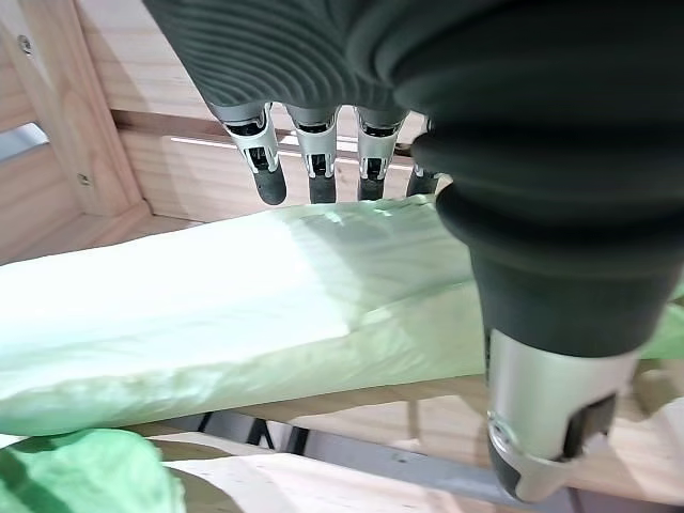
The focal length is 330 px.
What distance separates pixel [173, 333] from the camera? (in millimetres)
=> 115 millimeters
Does pixel [259, 343] appear closer to the camera than pixel [473, 227] in this picture? Return a boolean.
=> false
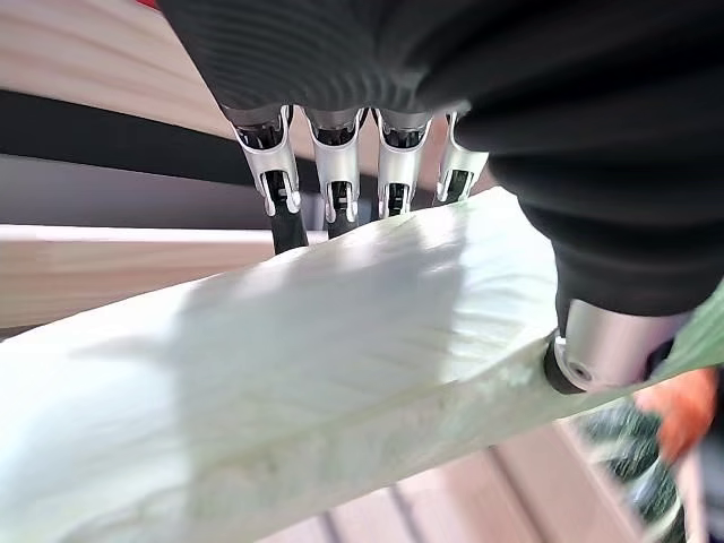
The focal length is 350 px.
What distance separates pixel [80, 325] from the camera? (in millimetres)
=> 97 millimeters
Does pixel [570, 352] appear closer to the camera than pixel [40, 502] in this picture? Return a boolean.
=> false
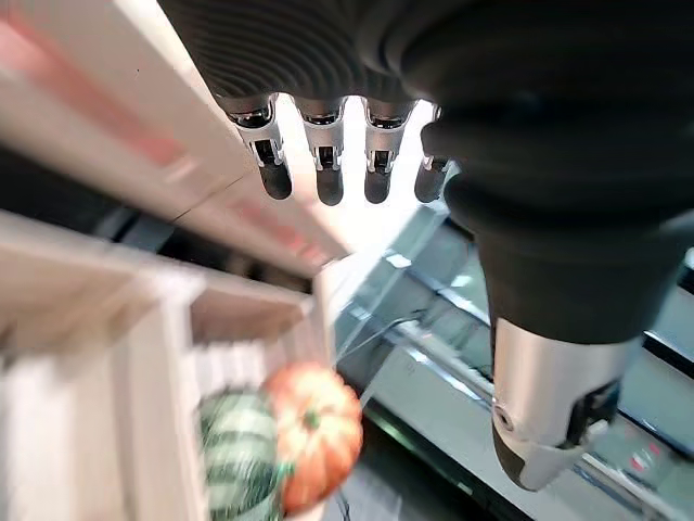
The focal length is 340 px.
What distance separates pixel [211, 88] from the camera? (in millimetres)
=> 89 millimeters
Does pixel [457, 121] appear closer to the camera than pixel [527, 319] in this picture? Return a boolean.
=> true
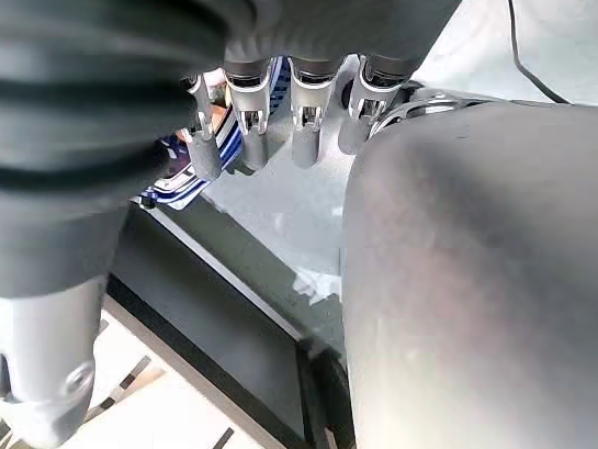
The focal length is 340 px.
What distance separates pixel [75, 204] from the camera? (in millimetres)
=> 59 millimeters
Does pixel [448, 298] appear closer to the camera than pixel [587, 142] in this picture? Return a boolean.
=> true
